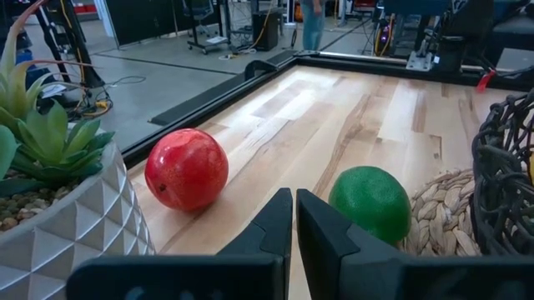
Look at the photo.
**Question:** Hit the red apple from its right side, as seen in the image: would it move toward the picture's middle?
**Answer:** no

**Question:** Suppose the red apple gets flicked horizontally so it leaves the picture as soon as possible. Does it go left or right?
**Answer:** left

